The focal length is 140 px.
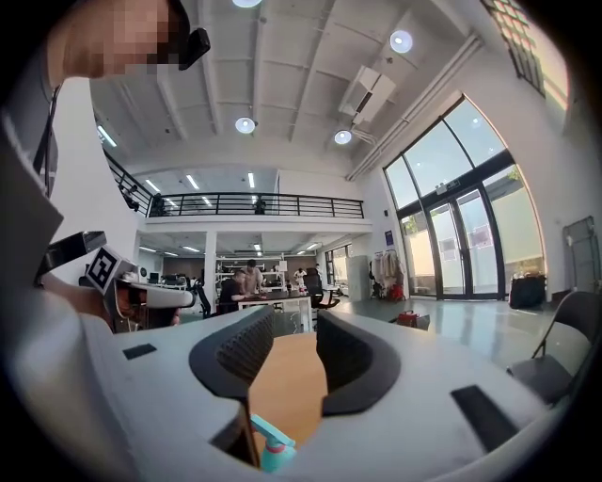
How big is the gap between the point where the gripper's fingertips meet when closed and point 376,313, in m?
3.548

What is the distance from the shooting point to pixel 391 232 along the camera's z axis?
3.794m

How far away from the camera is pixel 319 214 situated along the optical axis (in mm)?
4565

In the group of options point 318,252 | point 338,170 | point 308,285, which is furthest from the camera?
point 318,252

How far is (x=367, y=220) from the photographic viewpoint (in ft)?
14.929

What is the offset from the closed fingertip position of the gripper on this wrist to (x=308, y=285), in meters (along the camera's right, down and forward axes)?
(0.233, 0.869, 2.642)

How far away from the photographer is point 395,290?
3357 millimetres

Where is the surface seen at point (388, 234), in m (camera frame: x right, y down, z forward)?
(2.770, -0.138, 3.887)

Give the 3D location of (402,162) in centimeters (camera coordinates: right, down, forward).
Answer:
(317.8, -234.4, 344.8)

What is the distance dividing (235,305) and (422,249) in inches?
173.92

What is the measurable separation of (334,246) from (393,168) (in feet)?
13.907

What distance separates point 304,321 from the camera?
259.4 centimetres

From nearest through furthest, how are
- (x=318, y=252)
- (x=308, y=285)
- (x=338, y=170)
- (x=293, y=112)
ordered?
1. (x=308, y=285)
2. (x=293, y=112)
3. (x=338, y=170)
4. (x=318, y=252)

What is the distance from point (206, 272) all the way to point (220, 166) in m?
3.468

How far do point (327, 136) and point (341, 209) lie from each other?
2.712 metres

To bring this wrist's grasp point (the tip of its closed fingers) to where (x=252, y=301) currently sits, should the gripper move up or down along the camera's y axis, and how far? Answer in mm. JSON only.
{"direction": "down", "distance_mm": 846}

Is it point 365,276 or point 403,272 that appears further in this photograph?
point 365,276

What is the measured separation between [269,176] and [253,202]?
2303 mm

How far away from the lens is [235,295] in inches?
74.94

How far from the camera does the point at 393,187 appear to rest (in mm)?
3920

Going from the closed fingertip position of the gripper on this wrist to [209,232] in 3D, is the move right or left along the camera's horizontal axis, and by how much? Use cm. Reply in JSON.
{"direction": "left", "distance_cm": 233.8}

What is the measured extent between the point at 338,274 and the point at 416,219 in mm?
4644

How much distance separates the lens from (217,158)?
4.060m

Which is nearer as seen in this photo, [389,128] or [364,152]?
[389,128]

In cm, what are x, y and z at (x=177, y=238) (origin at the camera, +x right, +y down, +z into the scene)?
(-468.2, -3.0, 458.2)

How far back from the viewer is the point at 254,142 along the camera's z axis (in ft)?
14.275

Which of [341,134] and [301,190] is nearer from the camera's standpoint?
[341,134]
